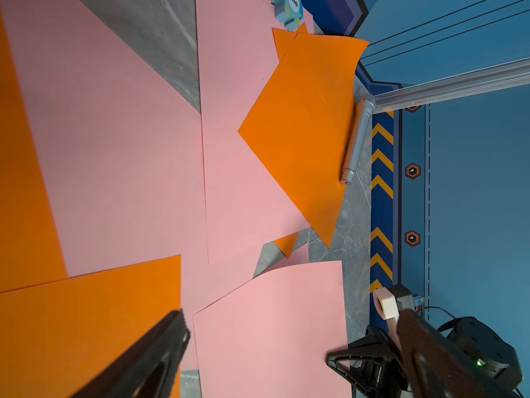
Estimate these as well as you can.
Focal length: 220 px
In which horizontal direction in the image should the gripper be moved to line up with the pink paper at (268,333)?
Left
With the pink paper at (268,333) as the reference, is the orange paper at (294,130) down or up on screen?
Up
